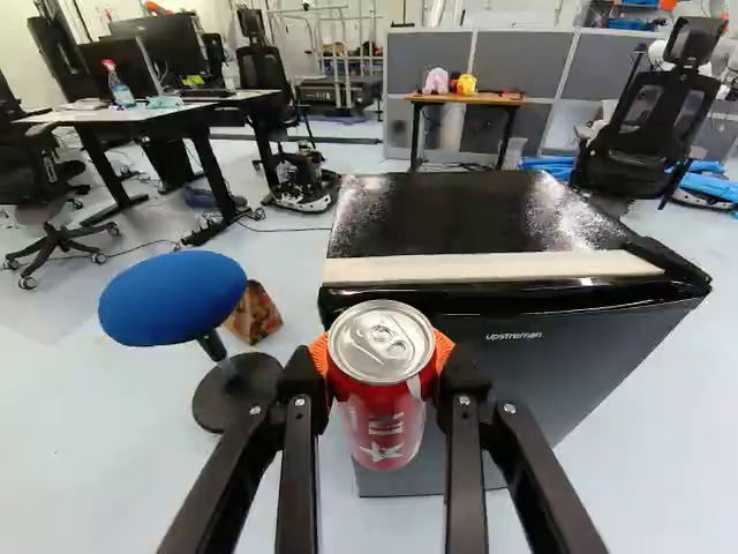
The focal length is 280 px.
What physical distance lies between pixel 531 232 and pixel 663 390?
1.21m

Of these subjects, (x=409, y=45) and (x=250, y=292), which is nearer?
(x=250, y=292)

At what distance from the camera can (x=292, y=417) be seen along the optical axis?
0.12 meters

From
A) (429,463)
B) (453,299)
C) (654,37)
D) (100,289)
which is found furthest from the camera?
(654,37)

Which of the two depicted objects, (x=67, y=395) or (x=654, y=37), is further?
(x=654, y=37)

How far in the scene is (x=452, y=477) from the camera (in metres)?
0.10

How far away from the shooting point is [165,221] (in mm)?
2251

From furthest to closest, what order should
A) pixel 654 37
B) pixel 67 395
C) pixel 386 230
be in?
pixel 654 37 → pixel 67 395 → pixel 386 230

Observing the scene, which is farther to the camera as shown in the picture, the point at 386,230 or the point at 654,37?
the point at 654,37

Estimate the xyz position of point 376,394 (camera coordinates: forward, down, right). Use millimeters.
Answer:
(127, 48, -1)

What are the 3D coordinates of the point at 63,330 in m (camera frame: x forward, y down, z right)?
(1.341, 0.208, -1.582)

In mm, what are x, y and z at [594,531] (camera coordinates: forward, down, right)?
(78, 71, 63)

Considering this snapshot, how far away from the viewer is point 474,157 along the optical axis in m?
2.96

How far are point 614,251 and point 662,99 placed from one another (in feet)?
5.27

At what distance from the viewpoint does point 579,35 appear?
7.319ft

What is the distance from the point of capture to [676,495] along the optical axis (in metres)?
0.79

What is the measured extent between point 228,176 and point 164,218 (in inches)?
37.49

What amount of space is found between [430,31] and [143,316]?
3161 mm

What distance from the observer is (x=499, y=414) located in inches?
4.69

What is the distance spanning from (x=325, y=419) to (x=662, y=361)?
1626mm

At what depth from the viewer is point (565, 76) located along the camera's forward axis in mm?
2420

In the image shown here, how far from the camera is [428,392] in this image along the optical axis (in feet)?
0.47

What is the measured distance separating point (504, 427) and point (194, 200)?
292.4 centimetres
